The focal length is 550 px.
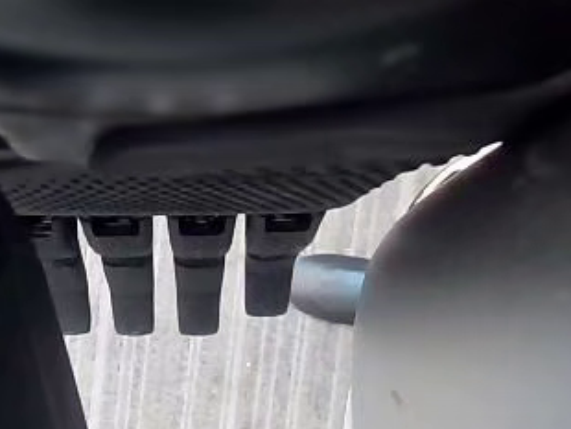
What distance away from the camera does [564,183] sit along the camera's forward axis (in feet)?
0.26

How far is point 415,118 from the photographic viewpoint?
73mm

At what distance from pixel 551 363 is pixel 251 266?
0.10m

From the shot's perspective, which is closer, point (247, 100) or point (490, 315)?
point (247, 100)

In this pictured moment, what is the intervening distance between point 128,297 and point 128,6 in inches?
4.95

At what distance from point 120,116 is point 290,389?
0.52 metres

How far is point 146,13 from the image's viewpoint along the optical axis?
0.158 ft

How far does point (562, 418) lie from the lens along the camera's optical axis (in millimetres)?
69

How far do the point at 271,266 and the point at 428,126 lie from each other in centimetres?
9.2

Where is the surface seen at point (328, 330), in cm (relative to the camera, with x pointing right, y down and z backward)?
(4.2, 11.4, -55.1)

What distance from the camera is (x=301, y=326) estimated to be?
553 mm

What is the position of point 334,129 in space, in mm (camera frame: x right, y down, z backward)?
(6, -10, -72)

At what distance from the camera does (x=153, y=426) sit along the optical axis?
0.55 m

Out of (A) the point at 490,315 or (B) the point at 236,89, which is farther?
(A) the point at 490,315

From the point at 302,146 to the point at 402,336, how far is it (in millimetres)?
39

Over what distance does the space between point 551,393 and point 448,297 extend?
2.1cm

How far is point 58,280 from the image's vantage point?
0.13 m

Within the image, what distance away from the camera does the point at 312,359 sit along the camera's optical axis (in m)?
0.55

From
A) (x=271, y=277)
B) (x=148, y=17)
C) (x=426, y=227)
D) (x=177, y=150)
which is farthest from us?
(x=271, y=277)

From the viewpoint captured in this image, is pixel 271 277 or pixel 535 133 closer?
pixel 535 133

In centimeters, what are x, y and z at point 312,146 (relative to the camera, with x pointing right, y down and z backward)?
(0.3, -0.8, -7.6)

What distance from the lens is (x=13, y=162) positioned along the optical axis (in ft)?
0.22

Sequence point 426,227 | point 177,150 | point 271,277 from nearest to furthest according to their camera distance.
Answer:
point 177,150 < point 426,227 < point 271,277
